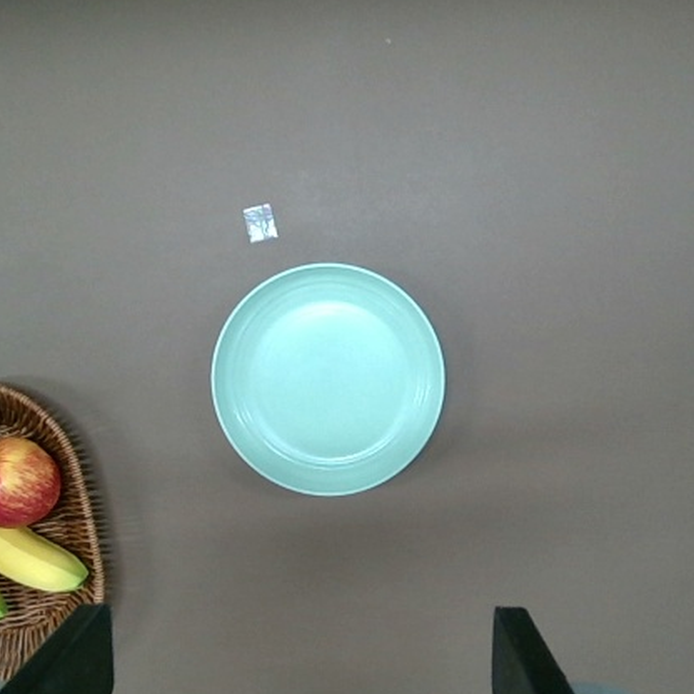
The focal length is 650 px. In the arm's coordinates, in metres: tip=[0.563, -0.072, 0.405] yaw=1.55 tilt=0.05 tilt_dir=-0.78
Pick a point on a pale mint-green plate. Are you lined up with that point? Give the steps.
Pale mint-green plate: pixel (327, 372)
Where the gripper would land: (351, 388)
Offset right in the image ≈ -0.020 m
Offset up in the image ≈ 0.014 m
Image right, in the arm's axes = (cos(yaw), sin(yaw)) = (cos(1.55), sin(1.55)) = (0.021, 1.000)
Image up, in the arm's axes = (-sin(yaw), cos(yaw)) = (-1.000, 0.021)
Move = offset right * image right + offset up * image up = -0.020 * (0.021, 1.000) + 0.014 * (-1.000, 0.021) = (-0.014, -0.020) m
Target = tip + move = (0.563, -0.072) + (-0.014, -0.020) = (0.549, -0.092) m
Distance to move = sqrt((-0.014)^2 + (-0.020)^2) = 0.024 m
Lined up (within 0.02 m)? 0.024 >= 0.02, so no
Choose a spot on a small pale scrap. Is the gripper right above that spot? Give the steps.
Small pale scrap: pixel (261, 226)
Where the gripper would land: (351, 388)
Offset right in the image ≈ -0.076 m
Offset up in the image ≈ 0.141 m
Image right, in the arm's axes = (cos(yaw), sin(yaw)) = (cos(1.55), sin(1.55)) = (0.021, 1.000)
Image up, in the arm's axes = (-sin(yaw), cos(yaw)) = (-1.000, 0.021)
Move = offset right * image right + offset up * image up = -0.076 * (0.021, 1.000) + 0.141 * (-1.000, 0.021) = (-0.143, -0.073) m
Target = tip + move = (0.563, -0.072) + (-0.143, -0.073) = (0.420, -0.145) m
Distance to move = sqrt((-0.143)^2 + (-0.073)^2) = 0.161 m
Lined up (within 0.02 m)? 0.161 >= 0.02, so no
